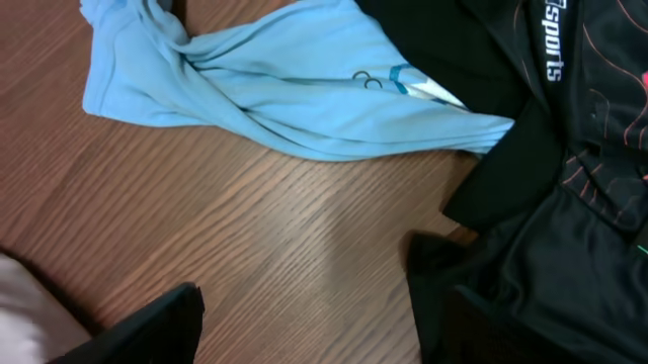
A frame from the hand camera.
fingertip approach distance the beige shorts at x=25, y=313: 152 mm
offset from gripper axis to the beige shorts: 278 mm to the left; 169 mm down
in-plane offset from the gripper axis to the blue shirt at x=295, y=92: 23 mm to the left; 24 mm up
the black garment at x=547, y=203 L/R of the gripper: Right
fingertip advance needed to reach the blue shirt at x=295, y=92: 208 mm
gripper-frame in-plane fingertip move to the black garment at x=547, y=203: 167 mm to the right; 45 mm down
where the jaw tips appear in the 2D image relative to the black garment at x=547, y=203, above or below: Below
